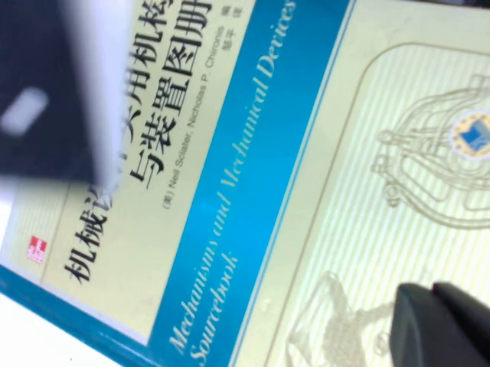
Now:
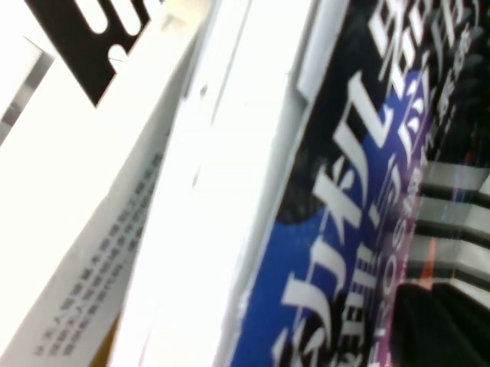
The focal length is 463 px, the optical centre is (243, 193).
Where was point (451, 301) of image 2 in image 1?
on the gripper
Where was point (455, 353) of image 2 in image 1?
on the gripper
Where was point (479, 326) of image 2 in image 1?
on the gripper
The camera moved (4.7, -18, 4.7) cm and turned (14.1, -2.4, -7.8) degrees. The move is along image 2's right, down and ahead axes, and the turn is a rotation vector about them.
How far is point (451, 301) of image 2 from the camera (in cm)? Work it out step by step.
Same point in image 1: it moves with the camera, so can't triangulate
Estimated depth ≈ 10.4 cm
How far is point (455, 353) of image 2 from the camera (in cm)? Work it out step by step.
Same point in image 1: it moves with the camera, so can't triangulate
Estimated depth ≈ 8.4 cm
